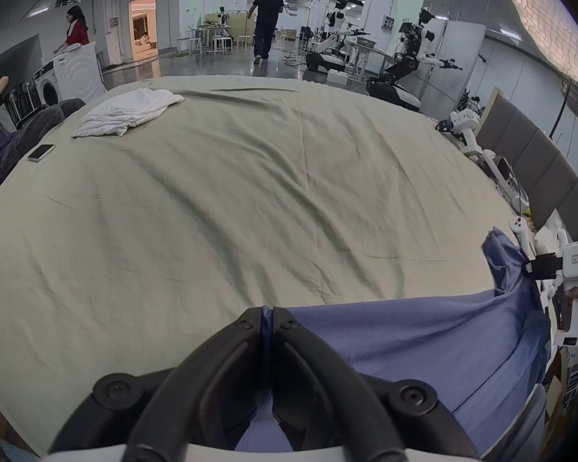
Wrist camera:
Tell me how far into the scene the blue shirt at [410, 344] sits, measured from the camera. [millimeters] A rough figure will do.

That's 156 mm.

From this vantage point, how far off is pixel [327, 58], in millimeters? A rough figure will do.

That's 2589 mm.

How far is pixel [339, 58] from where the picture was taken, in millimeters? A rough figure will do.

I'd say 2666 mm.

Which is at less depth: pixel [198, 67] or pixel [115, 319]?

Looks like pixel [115, 319].

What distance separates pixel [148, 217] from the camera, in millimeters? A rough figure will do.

206 mm from the camera.

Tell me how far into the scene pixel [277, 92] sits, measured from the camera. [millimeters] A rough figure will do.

I'd say 520 mm.

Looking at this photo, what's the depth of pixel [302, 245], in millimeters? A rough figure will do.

The camera is 224 mm from pixel [302, 245].

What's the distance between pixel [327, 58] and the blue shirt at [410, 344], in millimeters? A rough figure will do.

Just about 3885 mm.

